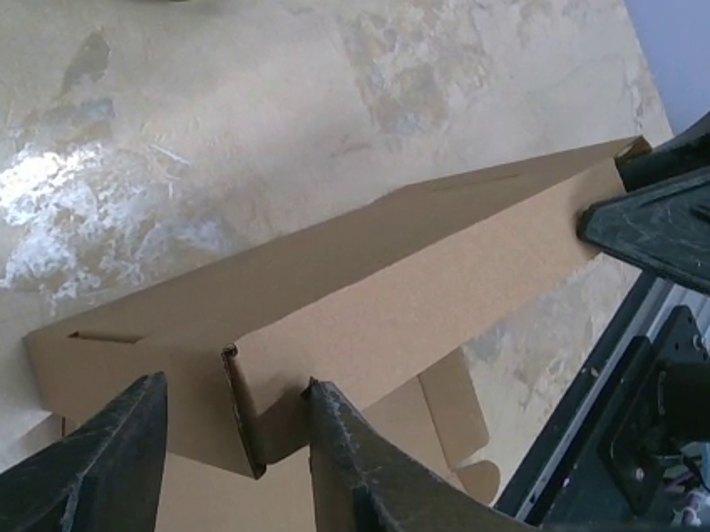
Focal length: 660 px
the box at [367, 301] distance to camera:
0.17 meters.
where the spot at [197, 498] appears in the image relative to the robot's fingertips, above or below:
Below.
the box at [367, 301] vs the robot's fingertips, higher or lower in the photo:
Higher.
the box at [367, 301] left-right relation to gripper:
Right.
